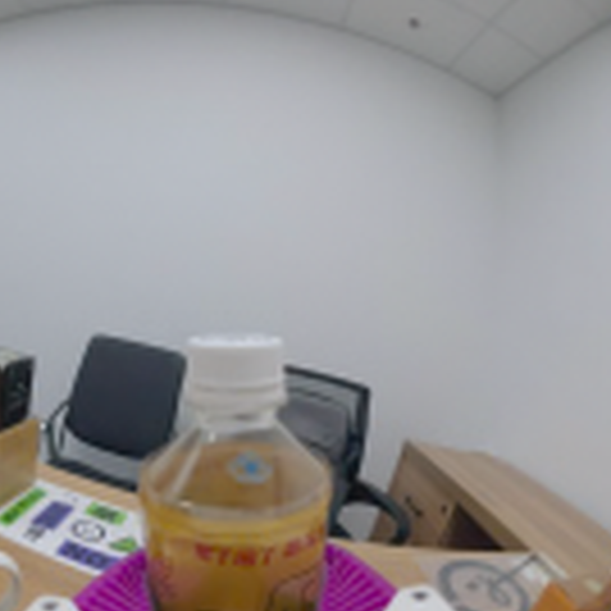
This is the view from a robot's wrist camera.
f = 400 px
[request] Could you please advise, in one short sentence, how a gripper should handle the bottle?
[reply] Grip it gently around the body and keep it upright, as the plastic may squash if squeezed hard.
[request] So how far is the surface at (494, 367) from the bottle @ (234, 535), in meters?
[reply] 1.72 m
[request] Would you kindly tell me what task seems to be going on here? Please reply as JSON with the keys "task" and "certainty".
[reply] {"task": "possibly handling or moving a bottled drink at a desk", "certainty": "low"}
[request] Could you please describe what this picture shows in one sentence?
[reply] A clear plastic bottle of amber-coloured drink with a white cap stands in front of a bright magenta ribbed object on a wooden desk, with dark office chairs, a wooden cabinet and plain white walls behind it.
